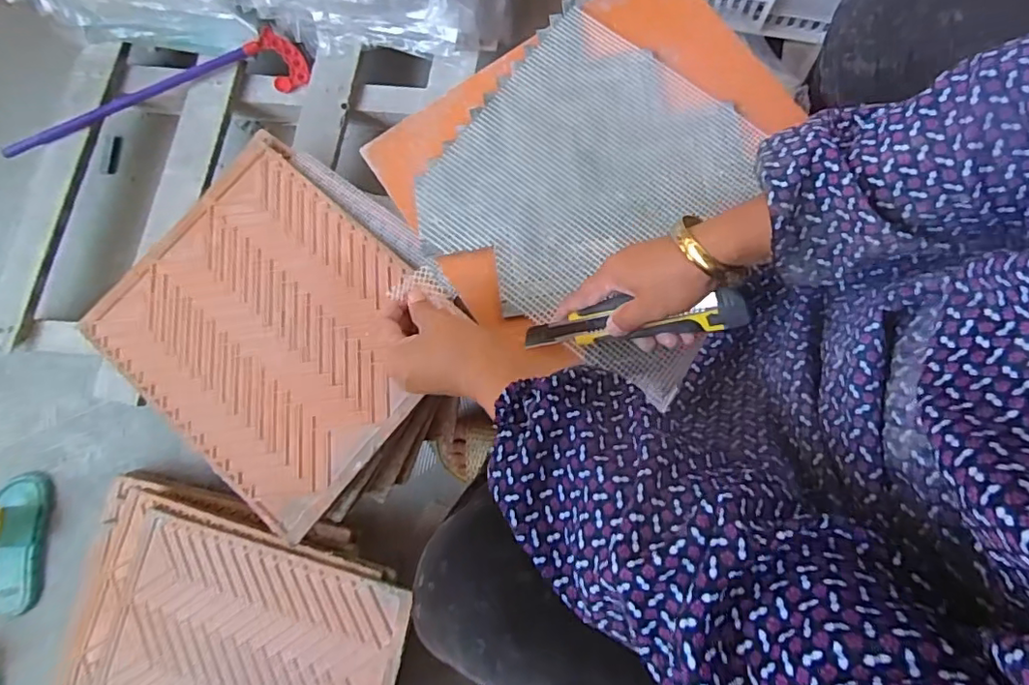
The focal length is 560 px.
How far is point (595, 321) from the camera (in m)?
0.420
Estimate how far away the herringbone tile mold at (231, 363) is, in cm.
60.4
